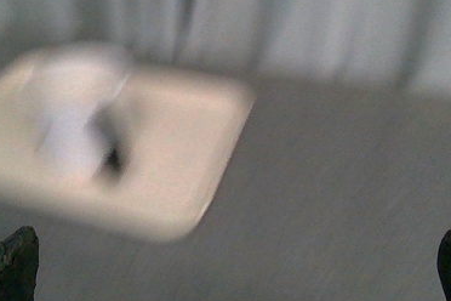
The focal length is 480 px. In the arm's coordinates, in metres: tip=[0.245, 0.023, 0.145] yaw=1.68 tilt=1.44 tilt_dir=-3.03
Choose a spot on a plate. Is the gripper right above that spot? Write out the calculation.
Plate: at (176, 153)
Where the gripper would land: below the picture
Gap right in the picture ≈ -0.026 m
Gap up in the picture ≈ 0.253 m
Picture right, in the arm's axes = (cos(yaw), sin(yaw)) = (cos(1.68), sin(1.68)) = (-0.109, 0.994)
Picture up, in the arm's axes = (-sin(yaw), cos(yaw)) = (-0.994, -0.109)
Move = gap right * picture right + gap up * picture up = -0.026 * (-0.109, 0.994) + 0.253 * (-0.994, -0.109) = (-0.249, -0.053) m
New position = tip + move = (0.245, 0.023) + (-0.249, -0.053) = (-0.004, -0.030) m
Distance to move = sqrt((-0.249)^2 + (-0.053)^2) = 0.255 m
Lined up (within 0.02 m)? 0.255 >= 0.02, so no
